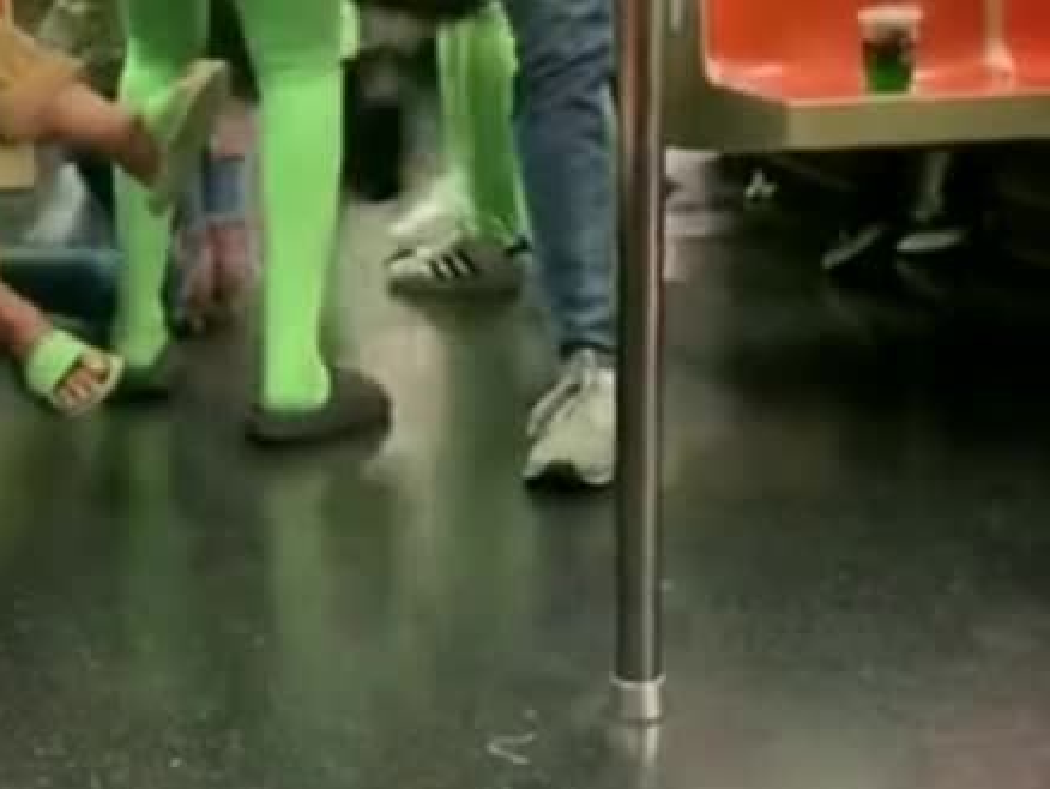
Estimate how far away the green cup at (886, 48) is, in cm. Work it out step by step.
Endpoints: (890, 2), (890, 93)
True size ≈ 9.4 cm
Size in pixels = 93 - 2 = 91 px
Focal length ≈ 2650 px
Depth = focal length · true size / size in pixels = 2650 · 9.4 / 91 = 273.7 cm
